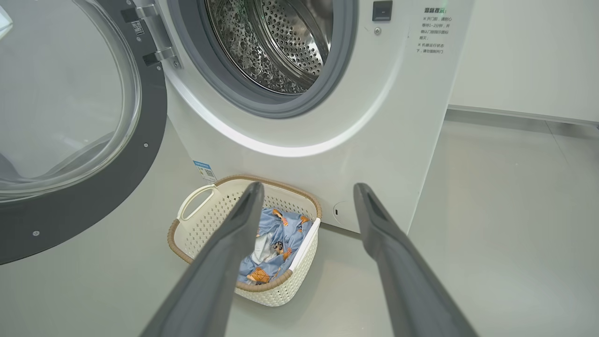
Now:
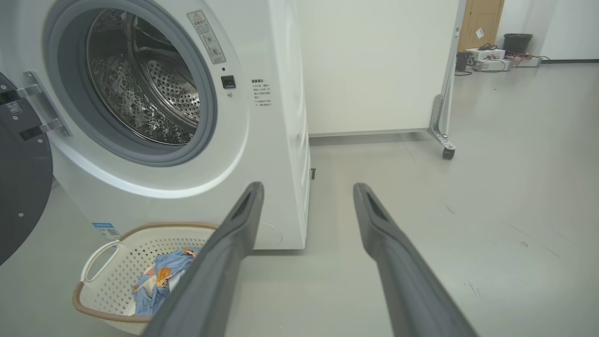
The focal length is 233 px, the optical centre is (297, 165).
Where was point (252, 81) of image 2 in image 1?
[424, 10]
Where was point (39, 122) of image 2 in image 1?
[155, 49]
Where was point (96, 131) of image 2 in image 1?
[207, 66]
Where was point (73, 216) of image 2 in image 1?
[176, 148]
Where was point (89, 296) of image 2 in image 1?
[182, 234]
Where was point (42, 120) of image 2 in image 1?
[157, 46]
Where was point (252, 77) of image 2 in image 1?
[427, 6]
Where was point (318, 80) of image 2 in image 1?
hidden
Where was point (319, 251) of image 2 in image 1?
[420, 251]
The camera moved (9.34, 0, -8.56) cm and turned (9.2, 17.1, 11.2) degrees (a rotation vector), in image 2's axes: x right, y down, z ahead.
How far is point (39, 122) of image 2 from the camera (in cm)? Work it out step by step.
Match in image 1: (155, 49)
Lens distortion: too large to triangulate
Depth ≈ 40.6 cm
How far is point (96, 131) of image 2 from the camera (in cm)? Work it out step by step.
Match in image 1: (207, 66)
Lens distortion: small
Corrected for the turn = (207, 66) rotated by (-9.2, -17.1, -11.2) degrees = (104, 122)
Disparity in y = 122 − 131 = -9 px, too small to triangulate
Depth ≈ 44.5 cm
